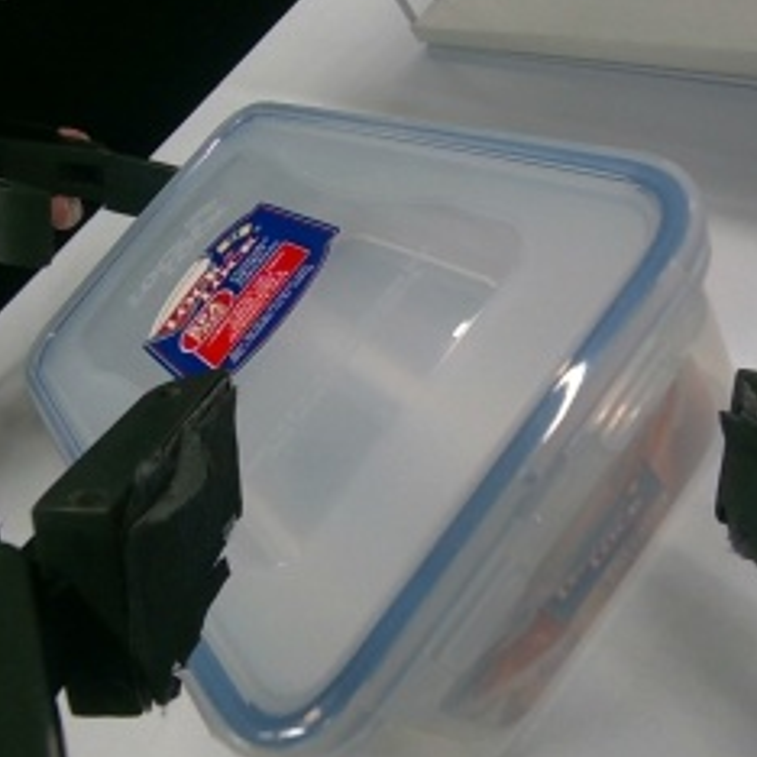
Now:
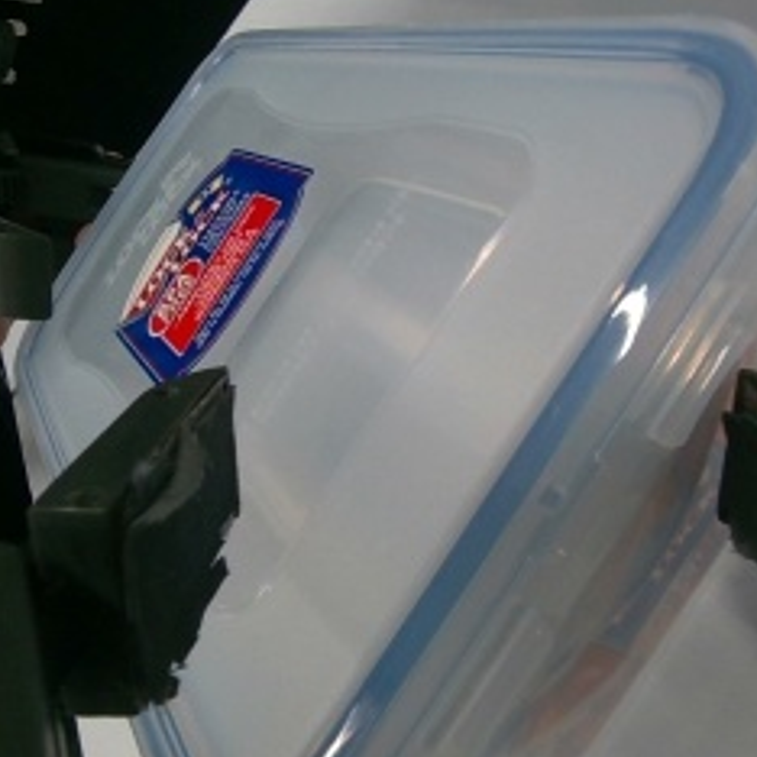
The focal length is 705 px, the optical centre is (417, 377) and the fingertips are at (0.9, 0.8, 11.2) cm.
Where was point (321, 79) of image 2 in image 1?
[343, 155]
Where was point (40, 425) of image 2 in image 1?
[53, 432]
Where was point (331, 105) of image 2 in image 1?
[352, 178]
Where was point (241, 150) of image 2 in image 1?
[268, 204]
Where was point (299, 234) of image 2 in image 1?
[326, 281]
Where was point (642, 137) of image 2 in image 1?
[602, 232]
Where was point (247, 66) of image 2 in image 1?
[267, 132]
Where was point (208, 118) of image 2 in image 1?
[232, 173]
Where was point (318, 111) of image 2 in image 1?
[339, 181]
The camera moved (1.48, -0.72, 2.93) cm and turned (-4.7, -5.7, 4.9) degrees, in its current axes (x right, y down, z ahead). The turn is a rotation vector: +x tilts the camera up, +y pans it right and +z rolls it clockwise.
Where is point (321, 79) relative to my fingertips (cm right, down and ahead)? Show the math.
Same point in image 1: (343, 155)
Lens distortion: small
With the camera's turn undone = (343, 155) rotated by (4.7, 5.7, -4.9) degrees = (391, 96)
Disparity in x = 391 - 321 = 70 px
Pixels from centre = 391 - 417 = -26 px
Depth = (focal length * move right - pixels from centre * move ahead) / disparity = (705 * 1.48 - (-26) * 2.93) / 70 = (1043.4 - (-76.18)) / 70 = 1119.58 / 70 = 16.0 cm
Right of the camera = (x - centre x) * depth / focal length = (321 - 417) * 16.0 / 705 = -2.2 cm
Down from the camera = (y - centre y) * depth / focal length = (79 - 377) * 16.0 / 705 = -6.8 cm
From the fingertips = (right, down, depth) - fingertips = (-2.2, -6.8, 16.0) - (0.9, 0.8, 11.2) = (-3.1, -7.6, 4.8) cm
Would closing now pinch that exact spot? no
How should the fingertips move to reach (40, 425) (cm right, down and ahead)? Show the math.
Same point in image 1: (53, 432)
Lens distortion: small
With the camera's turn undone = (53, 432) rotated by (4.7, 5.7, -4.9) degrees = (142, 399)
Disparity in x = 142 - 40 = 102 px
Pixels from centre = 142 - 417 = -275 px
Depth = (focal length * move right - pixels from centre * move ahead) / disparity = (705 * 1.48 - (-275) * 2.93) / 102 = (1043.4 - (-805.75)) / 102 = 1849.15 / 102 = 18.1 cm
Right of the camera = (x - centre x) * depth / focal length = (40 - 417) * 18.1 / 705 = -9.7 cm
Down from the camera = (y - centre y) * depth / focal length = (425 - 377) * 18.1 / 705 = 1.2 cm
From the fingertips = (right, down, depth) - fingertips = (-9.7, 1.2, 18.1) - (0.9, 0.8, 11.2) = (-10.6, 0.4, 6.9) cm
Would closing now pinch that exact spot? no
